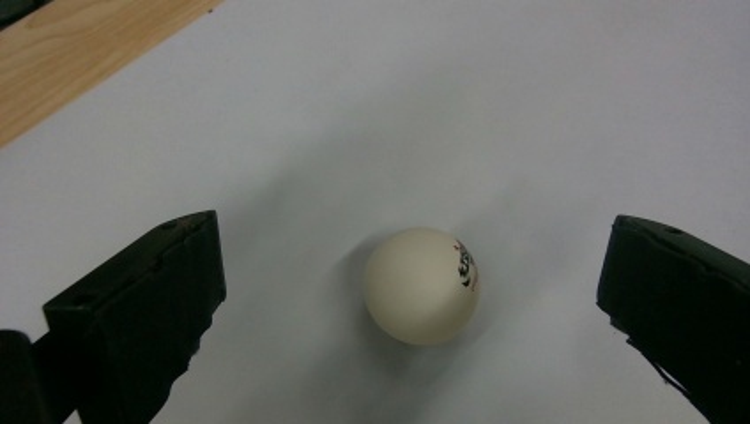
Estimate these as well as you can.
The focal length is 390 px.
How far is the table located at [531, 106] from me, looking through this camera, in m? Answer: 0.178 meters
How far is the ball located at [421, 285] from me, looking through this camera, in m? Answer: 0.118 meters
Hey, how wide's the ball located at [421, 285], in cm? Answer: 3.7 centimeters
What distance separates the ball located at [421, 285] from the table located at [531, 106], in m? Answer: 0.111 meters
